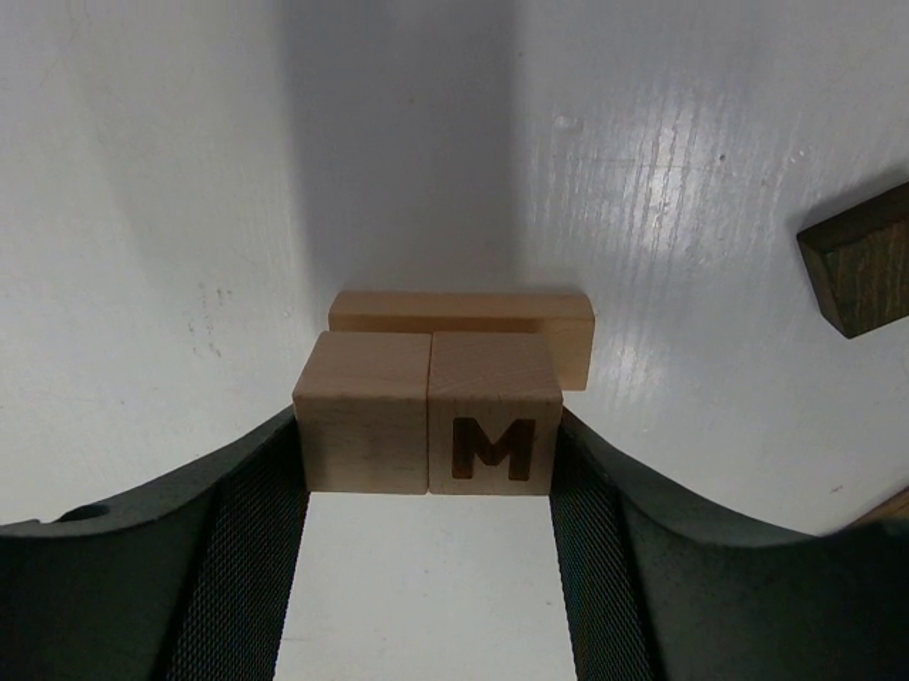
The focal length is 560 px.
### From the camera's spot, on which side of the dark block at 857,251 should I tell someone to look for the light wood block at 361,386, right or left?
Left.

### If the image were spun half a turn in its own plane, would the light wood block at 361,386 lie to the right or left of the dark block at 857,251?
Right.

### To drag a selection box from the center of the light wood block at 361,386 to the center of the dark block at 857,251 in top-origin pixel coordinates, would the y displacement be negative or positive?
Negative.

